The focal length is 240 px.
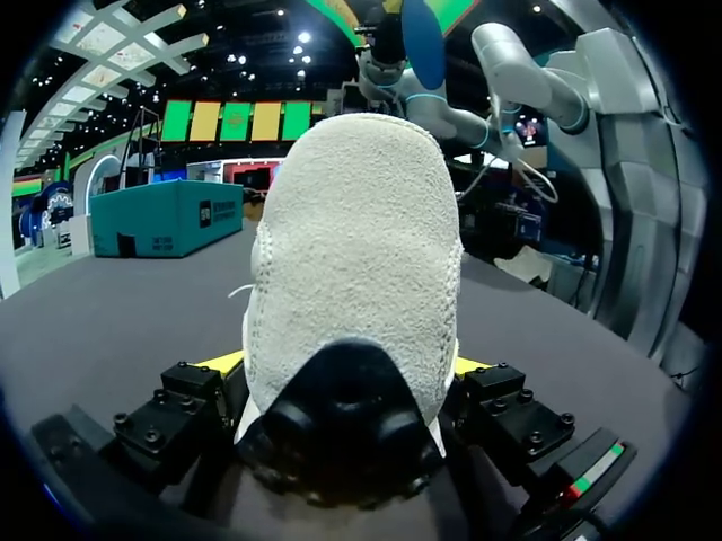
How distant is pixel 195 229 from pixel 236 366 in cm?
42.0

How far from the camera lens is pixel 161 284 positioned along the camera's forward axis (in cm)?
23.4

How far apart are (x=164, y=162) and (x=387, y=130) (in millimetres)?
7333

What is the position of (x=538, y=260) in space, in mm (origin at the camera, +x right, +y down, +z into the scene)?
(1785, -86, 1793)

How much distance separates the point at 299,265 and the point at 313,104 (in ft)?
21.590

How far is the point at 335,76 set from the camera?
4.585 meters

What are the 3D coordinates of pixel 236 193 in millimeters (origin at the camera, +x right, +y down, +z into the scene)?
(-331, -217, 596)

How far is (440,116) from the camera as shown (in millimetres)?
430

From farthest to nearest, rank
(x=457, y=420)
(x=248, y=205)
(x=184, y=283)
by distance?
(x=248, y=205), (x=184, y=283), (x=457, y=420)

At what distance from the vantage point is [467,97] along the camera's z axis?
397.2cm

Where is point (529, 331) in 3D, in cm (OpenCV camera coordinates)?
(17.8, 6.3, 18.7)

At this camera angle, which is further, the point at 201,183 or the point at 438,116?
the point at 438,116

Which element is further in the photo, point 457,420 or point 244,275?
point 244,275

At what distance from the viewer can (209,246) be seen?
1.468 ft

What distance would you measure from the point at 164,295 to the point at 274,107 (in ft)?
21.261

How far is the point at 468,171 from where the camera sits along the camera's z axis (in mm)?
2389

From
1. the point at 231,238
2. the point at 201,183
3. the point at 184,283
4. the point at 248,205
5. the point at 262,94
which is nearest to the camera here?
the point at 184,283

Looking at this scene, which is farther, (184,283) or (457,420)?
(184,283)

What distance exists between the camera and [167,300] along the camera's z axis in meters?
0.200

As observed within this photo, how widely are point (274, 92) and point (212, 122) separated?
1781 millimetres

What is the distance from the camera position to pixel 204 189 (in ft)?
1.335

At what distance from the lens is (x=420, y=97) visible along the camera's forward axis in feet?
1.338

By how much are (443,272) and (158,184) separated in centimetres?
46.1
